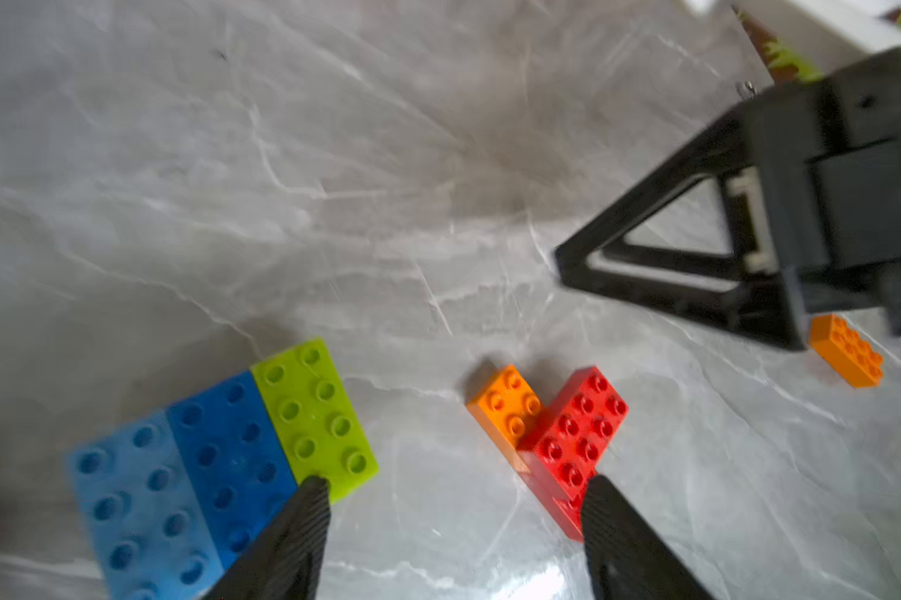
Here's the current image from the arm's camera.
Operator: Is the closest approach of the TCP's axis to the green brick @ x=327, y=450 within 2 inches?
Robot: No.
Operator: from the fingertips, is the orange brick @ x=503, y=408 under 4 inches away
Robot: No.
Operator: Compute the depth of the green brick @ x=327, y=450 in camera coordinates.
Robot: ~6.8 inches.
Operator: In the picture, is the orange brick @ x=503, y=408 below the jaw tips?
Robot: No.
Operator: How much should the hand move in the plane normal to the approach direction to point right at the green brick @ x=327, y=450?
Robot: 2.1 inches to the left and 2.1 inches down.
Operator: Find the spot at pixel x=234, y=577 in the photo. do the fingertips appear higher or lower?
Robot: Higher.
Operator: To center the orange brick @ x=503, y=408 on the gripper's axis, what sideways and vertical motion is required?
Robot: 1.1 inches to the right and 3.1 inches down.
